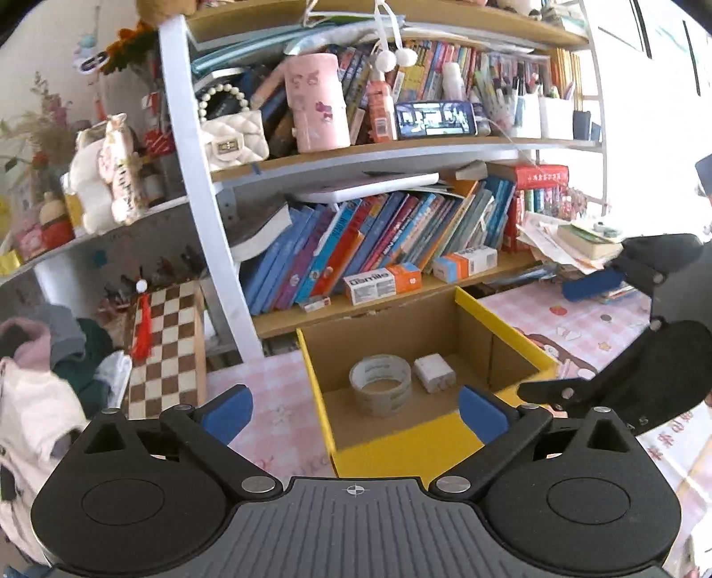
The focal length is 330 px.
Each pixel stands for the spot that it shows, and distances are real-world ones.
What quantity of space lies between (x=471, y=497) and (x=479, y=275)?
0.67 metres

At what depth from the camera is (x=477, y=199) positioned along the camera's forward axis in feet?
2.21

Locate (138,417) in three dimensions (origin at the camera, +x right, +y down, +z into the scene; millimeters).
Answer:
(-320, 162, 389)

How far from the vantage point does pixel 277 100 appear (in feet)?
1.56

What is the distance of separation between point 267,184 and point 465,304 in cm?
52.9

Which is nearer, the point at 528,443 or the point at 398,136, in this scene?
the point at 528,443

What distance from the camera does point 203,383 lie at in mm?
452

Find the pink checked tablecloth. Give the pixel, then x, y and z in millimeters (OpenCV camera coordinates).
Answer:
(271, 400), at (-130, 142, 478)

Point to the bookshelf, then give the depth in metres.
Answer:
(400,147), 0.524 metres

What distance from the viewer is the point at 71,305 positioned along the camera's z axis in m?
0.54

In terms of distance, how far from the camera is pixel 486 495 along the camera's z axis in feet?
0.18

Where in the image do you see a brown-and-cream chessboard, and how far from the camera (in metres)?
(166, 351), 0.459 metres

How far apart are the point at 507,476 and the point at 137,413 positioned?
0.50 meters

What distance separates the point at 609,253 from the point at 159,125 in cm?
87.7

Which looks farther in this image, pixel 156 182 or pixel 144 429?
pixel 156 182

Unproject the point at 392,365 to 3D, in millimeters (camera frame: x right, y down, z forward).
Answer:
(50, 84, 469)

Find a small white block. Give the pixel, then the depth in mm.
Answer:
[434,372], 443 mm

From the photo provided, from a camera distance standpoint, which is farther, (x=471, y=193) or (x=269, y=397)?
(x=471, y=193)

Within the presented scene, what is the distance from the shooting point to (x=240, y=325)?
1.787 feet

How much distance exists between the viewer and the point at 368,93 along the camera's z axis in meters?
0.49

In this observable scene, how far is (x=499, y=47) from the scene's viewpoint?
507 mm
